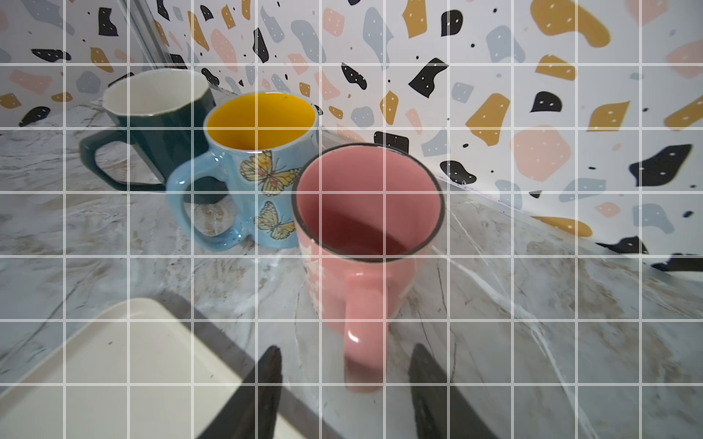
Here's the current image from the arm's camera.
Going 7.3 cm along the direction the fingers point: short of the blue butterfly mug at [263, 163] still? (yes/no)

Yes.

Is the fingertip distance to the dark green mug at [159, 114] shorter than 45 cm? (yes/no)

Yes.

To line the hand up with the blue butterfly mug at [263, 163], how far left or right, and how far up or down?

Needs 5.5 cm left and 4.2 cm up to point at the blue butterfly mug at [263, 163].

